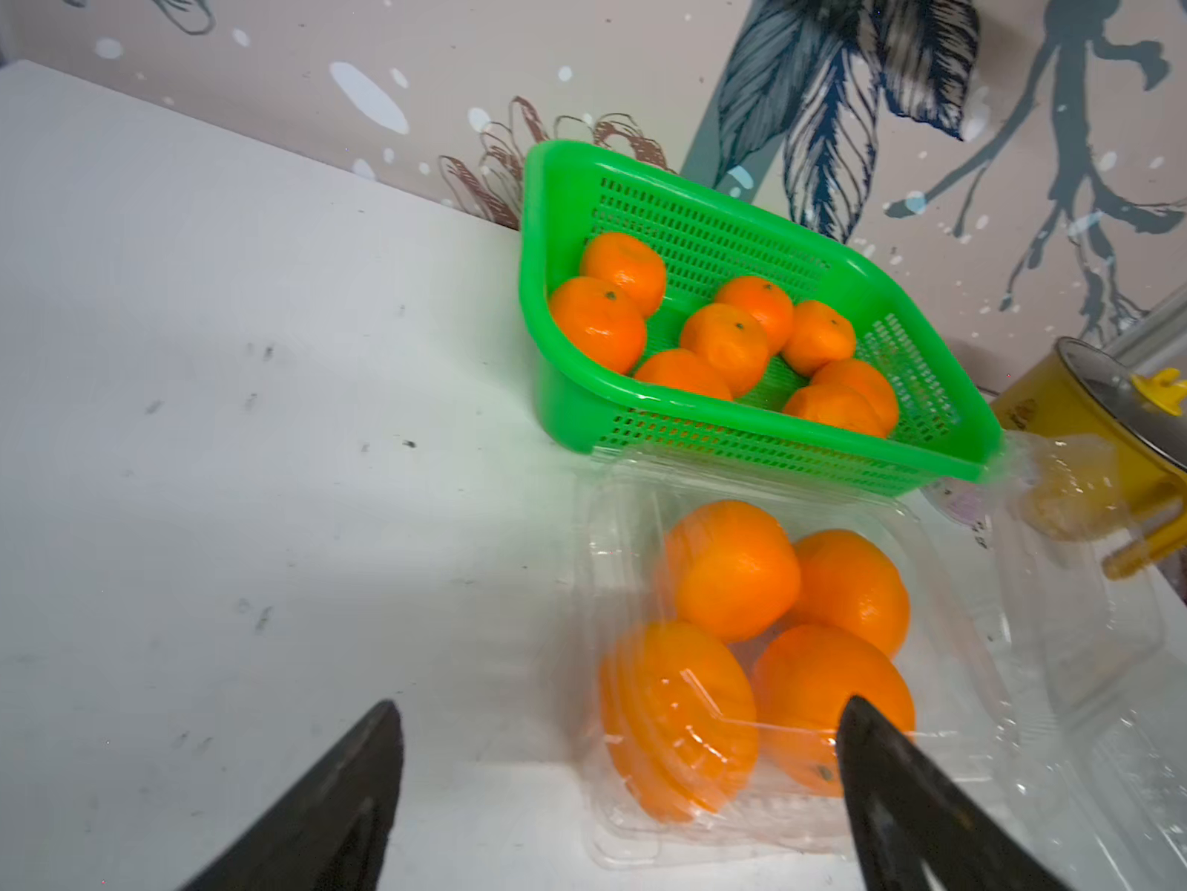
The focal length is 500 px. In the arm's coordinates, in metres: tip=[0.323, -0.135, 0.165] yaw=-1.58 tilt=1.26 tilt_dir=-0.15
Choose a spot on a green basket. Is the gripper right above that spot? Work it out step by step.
Green basket: at (591, 190)
Spot straight below the gripper: (464, 835)
Offset right in the image ≈ 0.009 m
Offset up in the image ≈ 0.399 m
Image right, in the arm's axes = (cos(yaw), sin(yaw)) = (cos(-1.58), sin(-1.58)) = (-0.009, -1.000)
Image up, in the arm's axes = (-sin(yaw), cos(yaw)) = (1.000, -0.009)
Move = offset right × image right + offset up × image up = 0.009 × (-0.009, -1.000) + 0.399 × (1.000, -0.009) = (0.399, -0.013) m
Goal = tip + move = (0.323, -0.135) + (0.399, -0.013) = (0.722, -0.148) m
Length of the move = √(0.399² + (-0.013)²) = 0.399 m
Lined up (within 0.02 m)? 0.399 ≥ 0.02, so no
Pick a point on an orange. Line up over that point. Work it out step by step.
Orange: at (819, 666)
Spot straight below the gripper: (464, 835)
Offset right in the image ≈ 0.137 m
Offset up in the image ≈ 0.057 m
Image right, in the arm's axes = (cos(yaw), sin(yaw)) = (cos(-1.58), sin(-1.58)) = (-0.009, -1.000)
Image up, in the arm's axes = (-sin(yaw), cos(yaw)) = (1.000, -0.009)
Move = offset right × image right + offset up × image up = 0.137 × (-0.009, -1.000) + 0.057 × (1.000, -0.009) = (0.056, -0.138) m
Goal = tip + move = (0.323, -0.135) + (0.056, -0.138) = (0.379, -0.273) m
Length of the move = √(0.056² + (-0.138)²) = 0.149 m
Lined up before moving (within 0.02 m)? 0.149 ≥ 0.02, so no
